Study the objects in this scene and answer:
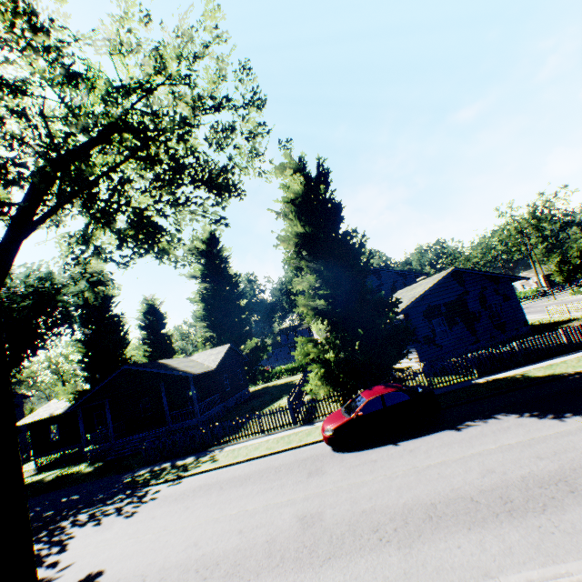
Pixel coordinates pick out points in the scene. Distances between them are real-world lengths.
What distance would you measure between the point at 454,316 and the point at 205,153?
20.3 m

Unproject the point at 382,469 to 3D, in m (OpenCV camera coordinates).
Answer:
(2.83, 5.54, 9.02)

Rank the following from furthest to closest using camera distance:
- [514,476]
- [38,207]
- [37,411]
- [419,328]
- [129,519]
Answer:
1. [37,411]
2. [419,328]
3. [129,519]
4. [514,476]
5. [38,207]

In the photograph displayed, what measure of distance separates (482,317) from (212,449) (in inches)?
803

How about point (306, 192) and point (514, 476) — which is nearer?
point (514, 476)

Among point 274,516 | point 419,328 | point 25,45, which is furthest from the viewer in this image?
point 419,328

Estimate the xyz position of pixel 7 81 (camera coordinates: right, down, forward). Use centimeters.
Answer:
(-616, -456, 632)

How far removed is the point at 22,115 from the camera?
822 centimetres

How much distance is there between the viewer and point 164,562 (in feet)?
24.6

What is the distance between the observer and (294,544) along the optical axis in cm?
678

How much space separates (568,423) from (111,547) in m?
14.4

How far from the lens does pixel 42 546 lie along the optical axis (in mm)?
10523

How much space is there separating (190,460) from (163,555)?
8242 mm

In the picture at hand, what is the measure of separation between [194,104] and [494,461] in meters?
13.6

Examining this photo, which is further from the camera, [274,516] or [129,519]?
[129,519]

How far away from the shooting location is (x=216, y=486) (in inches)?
448

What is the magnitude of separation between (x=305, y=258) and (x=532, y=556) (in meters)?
14.8

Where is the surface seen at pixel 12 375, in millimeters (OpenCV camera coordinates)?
(-29064, 8771, 30344)

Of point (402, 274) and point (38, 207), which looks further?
point (402, 274)

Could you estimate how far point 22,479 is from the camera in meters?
4.33

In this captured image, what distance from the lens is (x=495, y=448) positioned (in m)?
8.37

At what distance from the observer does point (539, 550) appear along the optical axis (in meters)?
4.89

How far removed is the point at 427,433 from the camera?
10719mm
